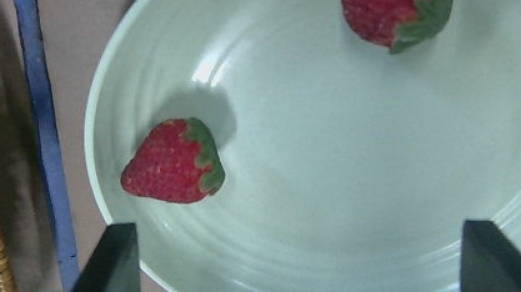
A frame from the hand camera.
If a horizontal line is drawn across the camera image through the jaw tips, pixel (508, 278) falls below it.
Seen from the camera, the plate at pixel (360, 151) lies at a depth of 0.23 m.
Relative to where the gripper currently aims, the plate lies 0.03 m to the right and 0.00 m up.
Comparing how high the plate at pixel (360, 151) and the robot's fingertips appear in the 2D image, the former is higher.
